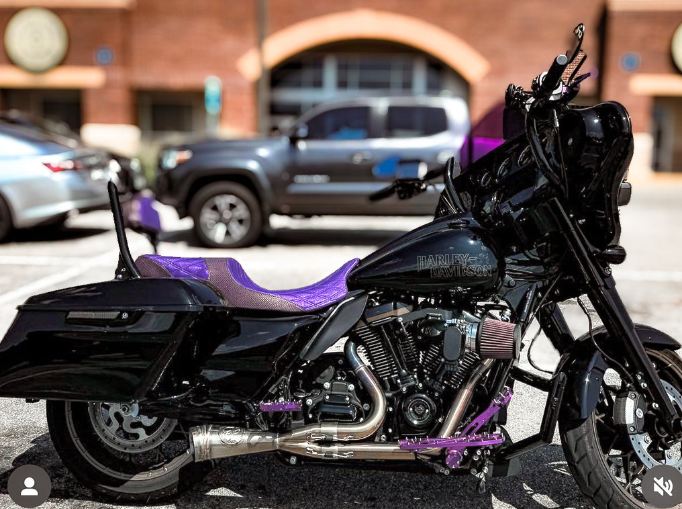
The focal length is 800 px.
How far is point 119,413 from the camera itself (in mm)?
3275

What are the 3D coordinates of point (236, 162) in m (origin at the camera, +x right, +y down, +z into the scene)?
(-1.36, -1.20, 10.41)

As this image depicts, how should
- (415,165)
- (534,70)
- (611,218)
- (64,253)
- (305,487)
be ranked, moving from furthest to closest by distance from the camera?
1. (534,70)
2. (64,253)
3. (415,165)
4. (305,487)
5. (611,218)

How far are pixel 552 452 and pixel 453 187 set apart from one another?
146 cm

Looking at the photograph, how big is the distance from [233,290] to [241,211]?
7.38 meters

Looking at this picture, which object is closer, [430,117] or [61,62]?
[430,117]

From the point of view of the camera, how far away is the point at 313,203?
34.9ft

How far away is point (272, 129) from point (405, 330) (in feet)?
90.2

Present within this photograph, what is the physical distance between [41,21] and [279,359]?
92.2ft

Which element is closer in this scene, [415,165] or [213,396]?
[213,396]

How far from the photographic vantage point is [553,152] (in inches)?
115

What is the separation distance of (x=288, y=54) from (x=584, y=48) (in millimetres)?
10167

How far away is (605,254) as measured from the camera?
2921 mm

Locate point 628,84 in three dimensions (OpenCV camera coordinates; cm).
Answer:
(1006, -593, 2777)

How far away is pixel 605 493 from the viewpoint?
9.76 ft

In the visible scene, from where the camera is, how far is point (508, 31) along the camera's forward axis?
1101 inches

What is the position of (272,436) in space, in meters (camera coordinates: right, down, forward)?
(-0.27, 0.71, 3.09)

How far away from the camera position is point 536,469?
3.74 m

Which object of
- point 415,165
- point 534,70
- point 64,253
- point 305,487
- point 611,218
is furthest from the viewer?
point 534,70

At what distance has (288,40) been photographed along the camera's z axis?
92.3 feet

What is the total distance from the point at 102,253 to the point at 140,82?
67.0 ft

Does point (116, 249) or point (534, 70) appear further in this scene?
point (534, 70)

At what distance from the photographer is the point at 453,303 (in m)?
3.02
